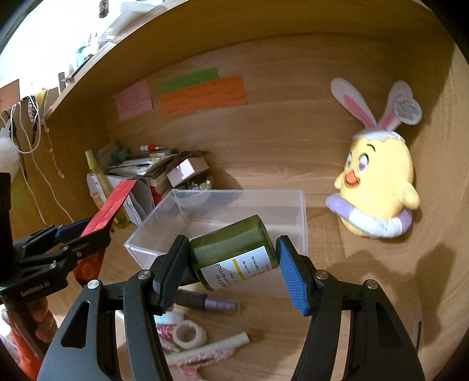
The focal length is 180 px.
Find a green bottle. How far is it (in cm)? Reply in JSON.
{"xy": [234, 255], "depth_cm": 10.1}
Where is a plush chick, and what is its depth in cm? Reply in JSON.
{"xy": [378, 182], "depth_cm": 18.8}
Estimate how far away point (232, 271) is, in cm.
10.2
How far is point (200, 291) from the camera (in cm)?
24.1
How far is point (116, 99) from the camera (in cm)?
40.5
